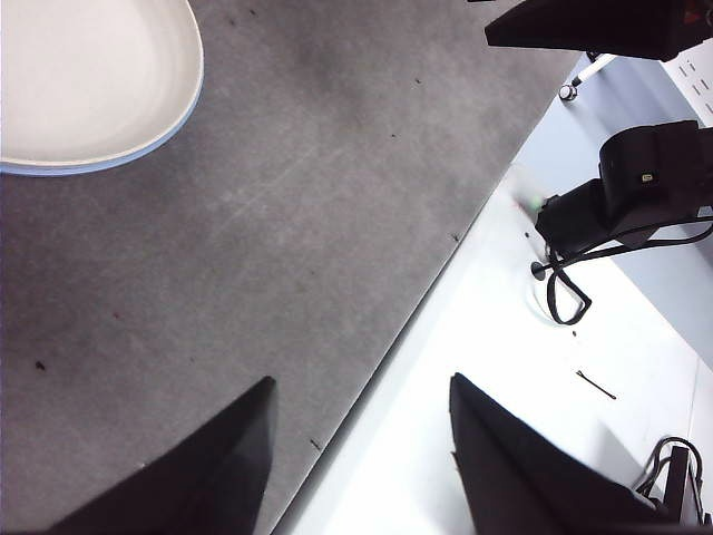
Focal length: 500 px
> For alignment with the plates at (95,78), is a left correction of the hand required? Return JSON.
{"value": true}
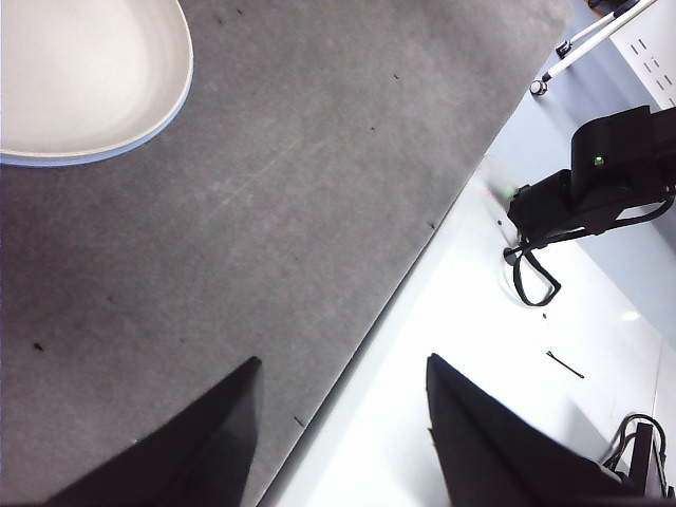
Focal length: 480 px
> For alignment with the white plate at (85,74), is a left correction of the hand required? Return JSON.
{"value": true}
